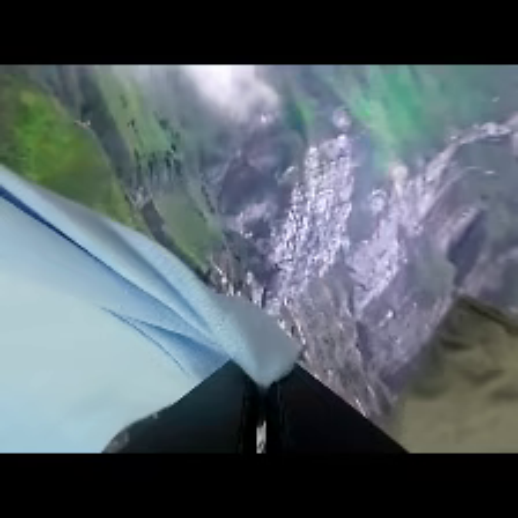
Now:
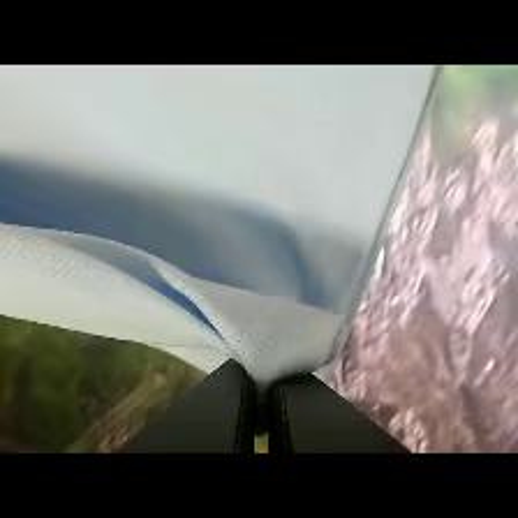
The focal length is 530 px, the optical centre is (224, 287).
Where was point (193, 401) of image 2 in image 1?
on the gripper
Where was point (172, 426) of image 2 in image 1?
on the gripper
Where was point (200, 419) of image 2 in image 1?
on the gripper
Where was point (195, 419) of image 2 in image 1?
on the gripper
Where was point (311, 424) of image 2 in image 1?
on the gripper
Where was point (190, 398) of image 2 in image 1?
on the gripper
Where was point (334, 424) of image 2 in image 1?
on the gripper
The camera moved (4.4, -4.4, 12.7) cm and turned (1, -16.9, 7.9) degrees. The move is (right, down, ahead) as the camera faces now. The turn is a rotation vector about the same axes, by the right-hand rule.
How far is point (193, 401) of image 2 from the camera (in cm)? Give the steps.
Same point in image 1: it moves with the camera, so can't triangulate
Depth by eye ≈ 12.5 cm
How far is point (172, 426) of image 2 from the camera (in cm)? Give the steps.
Same point in image 1: it moves with the camera, so can't triangulate
Depth by eye ≈ 11.1 cm
